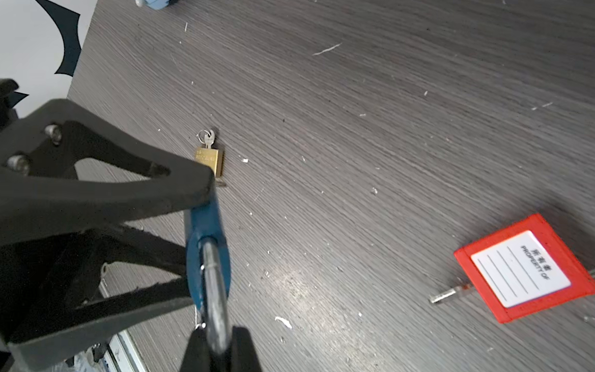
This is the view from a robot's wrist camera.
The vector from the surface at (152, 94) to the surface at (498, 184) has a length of 35.6 centimetres.
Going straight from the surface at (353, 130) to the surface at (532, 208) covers 11.1 centimetres.
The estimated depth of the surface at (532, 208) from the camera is 22.8 centimetres.
